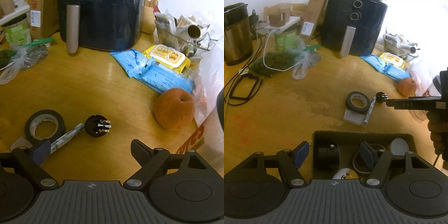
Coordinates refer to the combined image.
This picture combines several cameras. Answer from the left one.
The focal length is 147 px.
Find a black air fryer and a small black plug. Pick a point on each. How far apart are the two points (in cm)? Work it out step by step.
Black air fryer: pixel (100, 9), depth: about 31.2 cm
Small black plug: pixel (96, 126), depth: about 24.0 cm
Offset across the image: about 27.8 cm
Depth offset = 31.2 - 24.0 = 7.2 cm
Total distance = sqrt(offset across the image^2 + depth offset^2) = sqrt(27.8^2 + 7.2^2) = 28.7 cm
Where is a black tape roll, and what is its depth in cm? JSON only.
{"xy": [44, 125], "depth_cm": 26.6}
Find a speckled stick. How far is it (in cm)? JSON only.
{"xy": [67, 137], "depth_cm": 23.1}
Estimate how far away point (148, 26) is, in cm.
48.9
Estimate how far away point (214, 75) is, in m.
0.176
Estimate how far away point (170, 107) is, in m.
0.220
